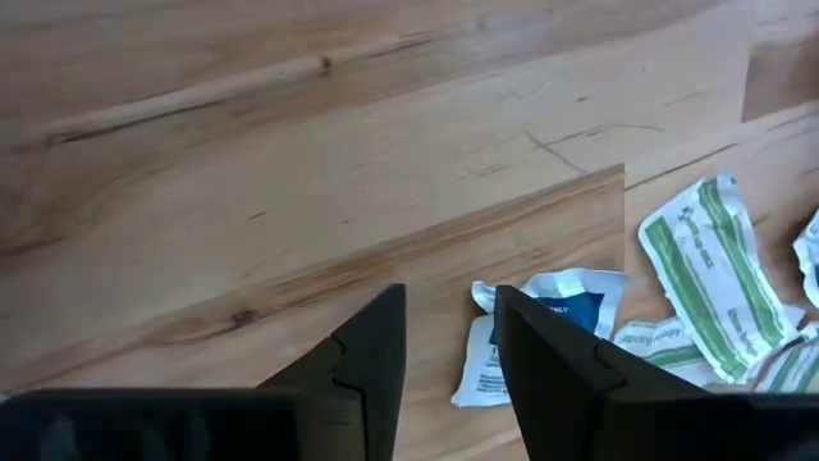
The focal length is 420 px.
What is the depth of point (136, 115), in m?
0.075
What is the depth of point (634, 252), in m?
0.119
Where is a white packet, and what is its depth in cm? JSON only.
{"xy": [698, 241], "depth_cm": 12.2}
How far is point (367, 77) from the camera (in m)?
0.083
